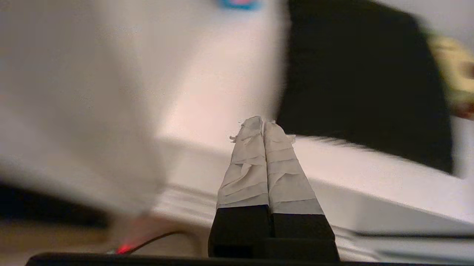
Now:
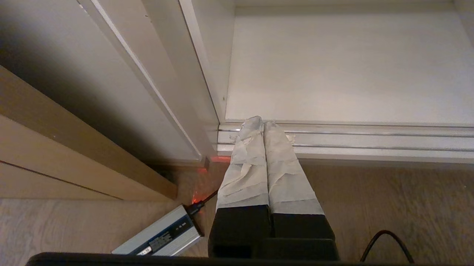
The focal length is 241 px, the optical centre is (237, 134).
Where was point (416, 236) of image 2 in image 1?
out of view
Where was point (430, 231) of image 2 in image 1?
out of view
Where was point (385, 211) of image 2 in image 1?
out of view
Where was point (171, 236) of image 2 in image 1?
out of view
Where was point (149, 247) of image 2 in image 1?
out of view
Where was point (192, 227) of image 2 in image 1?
out of view
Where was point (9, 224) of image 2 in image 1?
out of view
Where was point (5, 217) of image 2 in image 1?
out of view
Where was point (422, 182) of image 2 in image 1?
out of view
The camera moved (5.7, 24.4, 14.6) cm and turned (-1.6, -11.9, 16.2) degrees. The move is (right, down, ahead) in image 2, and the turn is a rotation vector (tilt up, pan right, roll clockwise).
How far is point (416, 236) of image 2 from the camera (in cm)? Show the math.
Same point in image 1: out of view, so can't triangulate
Estimated depth ≈ 62.3 cm
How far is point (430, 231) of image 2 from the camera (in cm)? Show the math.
Same point in image 1: out of view, so can't triangulate
Estimated depth ≈ 62.5 cm
